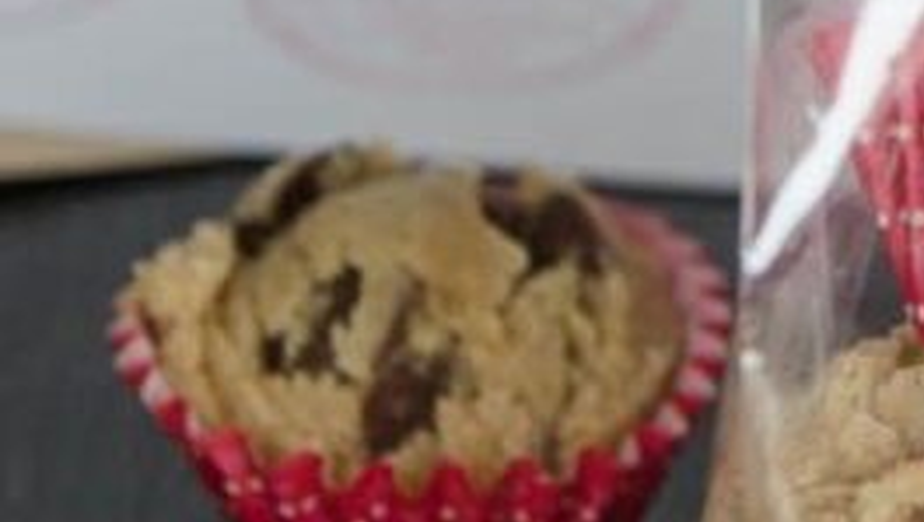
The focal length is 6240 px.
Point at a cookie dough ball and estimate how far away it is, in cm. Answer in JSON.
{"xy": [414, 317], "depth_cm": 49.4}
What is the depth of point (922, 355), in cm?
41.6
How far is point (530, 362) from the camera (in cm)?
49.3
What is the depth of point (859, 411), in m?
0.416
